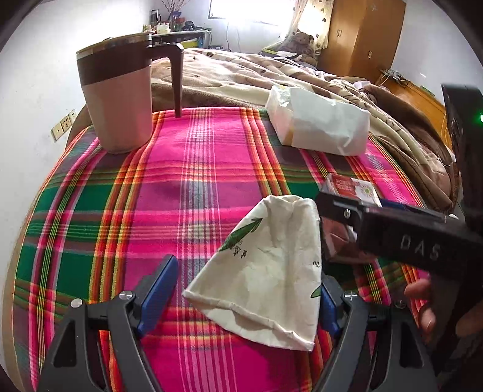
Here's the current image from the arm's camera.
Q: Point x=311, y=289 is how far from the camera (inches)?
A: About 3.2 in.
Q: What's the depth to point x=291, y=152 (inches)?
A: About 8.7 in from the camera.
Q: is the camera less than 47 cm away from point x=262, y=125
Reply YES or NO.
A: YES
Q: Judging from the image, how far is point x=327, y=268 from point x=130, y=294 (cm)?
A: Roughly 13.4 cm.
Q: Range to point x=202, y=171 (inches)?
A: Somewhere near 7.0 in.
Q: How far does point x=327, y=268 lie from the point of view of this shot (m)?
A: Somewhere near 0.129 m.
